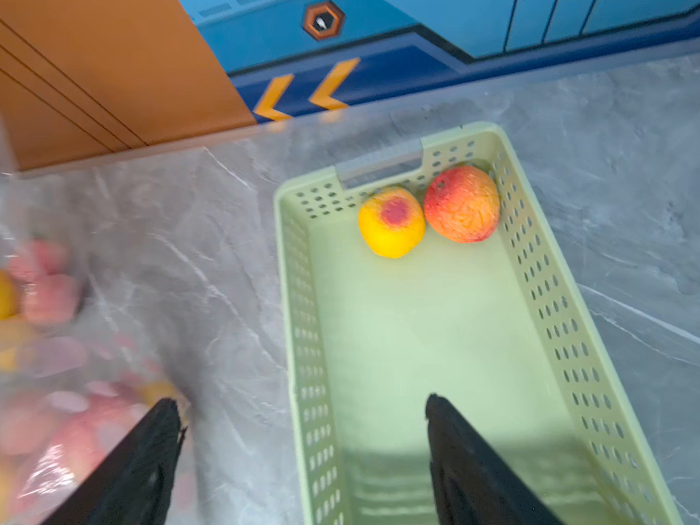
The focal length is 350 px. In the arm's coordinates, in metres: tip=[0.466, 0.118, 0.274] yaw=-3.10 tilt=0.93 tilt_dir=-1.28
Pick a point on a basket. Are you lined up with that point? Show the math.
Basket: pixel (539, 283)
Where the gripper would land if lowered straight down: (390, 399)
Error right in the image ~ 0.128 m
Error up in the image ~ 0.081 m
Image right, in the arm's axes = (cos(yaw), sin(yaw)) = (cos(-3.10), sin(-3.10)) = (-0.999, -0.042)
Image up, in the arm's axes = (-sin(yaw), cos(yaw)) = (0.042, -0.999)
Move = error right * image right + error up * image up = 0.128 * (-0.999, -0.042) + 0.081 * (0.042, -0.999) = (-0.124, -0.086) m
Goal = tip + move = (0.466, 0.118) + (-0.124, -0.086) = (0.342, 0.032) m
Distance to move = sqrt((-0.124)**2 + (-0.086)**2) = 0.151 m
Lined up (within 0.02 m)? 0.151 >= 0.02, so no
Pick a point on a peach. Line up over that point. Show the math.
Peach: pixel (390, 222)
Where the gripper would land if lowered straight down: (390, 399)
Error right in the image ~ 0.019 m
Error up in the image ~ 0.139 m
Image right, in the arm's axes = (cos(yaw), sin(yaw)) = (cos(-3.10), sin(-3.10)) = (-0.999, -0.042)
Image up, in the arm's axes = (-sin(yaw), cos(yaw)) = (0.042, -0.999)
Move = error right * image right + error up * image up = 0.019 * (-0.999, -0.042) + 0.139 * (0.042, -0.999) = (-0.013, -0.140) m
Goal = tip + move = (0.466, 0.118) + (-0.013, -0.140) = (0.453, -0.022) m
Distance to move = sqrt((-0.013)**2 + (-0.140)**2) = 0.141 m
Already lined up (within 0.02 m)? 0.141 >= 0.02, so no
